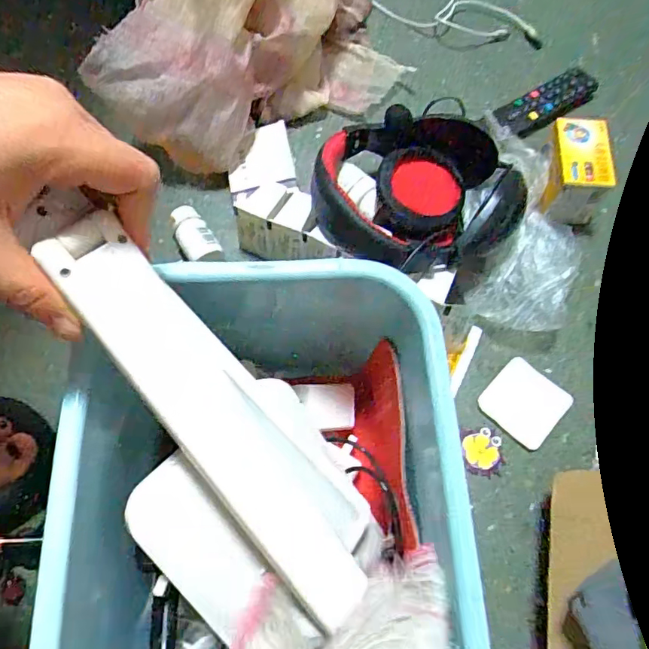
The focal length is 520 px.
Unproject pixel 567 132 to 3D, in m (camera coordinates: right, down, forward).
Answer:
(0.238, -0.188, 0.508)

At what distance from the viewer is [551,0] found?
80.1 centimetres

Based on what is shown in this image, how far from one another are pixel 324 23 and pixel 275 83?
0.082 meters

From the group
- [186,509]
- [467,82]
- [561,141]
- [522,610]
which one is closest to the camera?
[186,509]

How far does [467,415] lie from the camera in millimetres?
446

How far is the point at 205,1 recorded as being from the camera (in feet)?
1.575

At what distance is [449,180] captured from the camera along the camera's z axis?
49.1 centimetres

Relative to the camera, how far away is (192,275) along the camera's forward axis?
0.297 metres

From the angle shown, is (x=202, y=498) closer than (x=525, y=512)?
Yes

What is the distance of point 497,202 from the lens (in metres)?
0.450

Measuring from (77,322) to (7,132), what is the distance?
0.263 ft

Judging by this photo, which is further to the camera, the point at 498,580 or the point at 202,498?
the point at 498,580

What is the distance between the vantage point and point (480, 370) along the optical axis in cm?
46.1

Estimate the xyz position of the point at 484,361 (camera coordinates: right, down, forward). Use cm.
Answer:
(14.4, 3.3, 46.4)

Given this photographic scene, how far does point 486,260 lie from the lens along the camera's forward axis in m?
0.467

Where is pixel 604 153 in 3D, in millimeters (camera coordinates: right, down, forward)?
(265, -162, 490)

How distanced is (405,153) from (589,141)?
0.592 feet

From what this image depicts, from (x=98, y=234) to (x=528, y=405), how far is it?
1.210 ft

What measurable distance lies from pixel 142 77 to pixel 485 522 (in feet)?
1.611

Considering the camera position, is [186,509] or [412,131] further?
[412,131]

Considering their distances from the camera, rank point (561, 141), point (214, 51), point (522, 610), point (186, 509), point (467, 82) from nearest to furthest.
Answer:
point (186, 509) → point (522, 610) → point (214, 51) → point (561, 141) → point (467, 82)

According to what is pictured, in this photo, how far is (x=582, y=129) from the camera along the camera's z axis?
504 millimetres

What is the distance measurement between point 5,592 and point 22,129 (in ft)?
1.161
